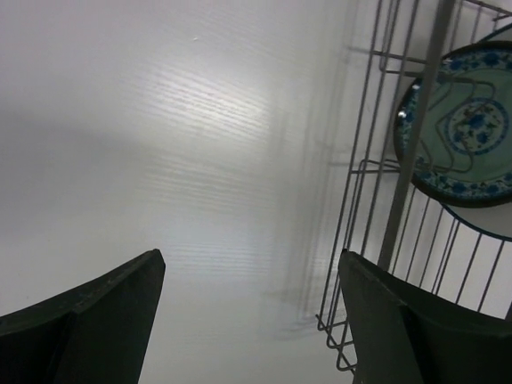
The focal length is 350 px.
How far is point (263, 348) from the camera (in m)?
0.408
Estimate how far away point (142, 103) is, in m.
0.257
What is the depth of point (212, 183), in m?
0.306
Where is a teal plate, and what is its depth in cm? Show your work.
Position in the image: (498, 126)
Endpoints: (479, 43), (479, 207)
Span in the image = 207 − 43 = 164 px
Real span ≈ 16.1 cm
Distance = focal length × real span / span in the image = 350 × 16.1 / 164 = 34.4 cm
